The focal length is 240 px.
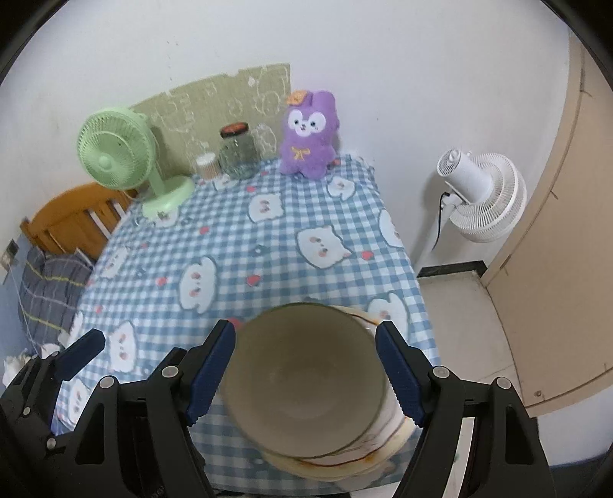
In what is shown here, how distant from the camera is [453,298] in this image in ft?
3.579

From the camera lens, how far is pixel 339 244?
0.411 metres

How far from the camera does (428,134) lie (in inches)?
22.10

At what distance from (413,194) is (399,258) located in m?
0.491

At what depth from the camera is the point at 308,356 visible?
0.186 metres

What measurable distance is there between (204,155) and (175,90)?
213 mm

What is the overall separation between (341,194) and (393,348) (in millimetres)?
442

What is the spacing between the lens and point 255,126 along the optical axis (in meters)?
0.541

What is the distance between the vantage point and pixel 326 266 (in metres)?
0.382

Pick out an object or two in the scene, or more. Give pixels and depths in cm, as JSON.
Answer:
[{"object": "white fan", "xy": [479, 192], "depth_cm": 48.5}, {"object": "olive-green bowl", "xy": [307, 375], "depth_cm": 18.0}]

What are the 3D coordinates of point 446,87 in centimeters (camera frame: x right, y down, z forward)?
(39.8, -49.3, 43.2)

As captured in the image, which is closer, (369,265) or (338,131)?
(369,265)

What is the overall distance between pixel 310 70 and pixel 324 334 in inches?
22.72

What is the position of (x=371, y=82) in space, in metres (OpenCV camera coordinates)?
(0.170, -0.458, 0.452)

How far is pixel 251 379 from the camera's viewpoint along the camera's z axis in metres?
0.166

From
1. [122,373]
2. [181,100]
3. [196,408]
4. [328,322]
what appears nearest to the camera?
[196,408]

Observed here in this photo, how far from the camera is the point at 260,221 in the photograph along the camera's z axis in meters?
0.464

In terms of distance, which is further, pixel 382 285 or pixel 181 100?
pixel 181 100
